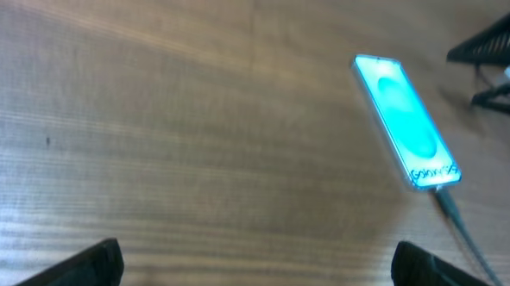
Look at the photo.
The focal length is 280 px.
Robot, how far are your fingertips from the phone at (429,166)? approximately 216mm
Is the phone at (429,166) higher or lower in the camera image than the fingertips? higher
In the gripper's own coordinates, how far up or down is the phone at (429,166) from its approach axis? down: 46mm
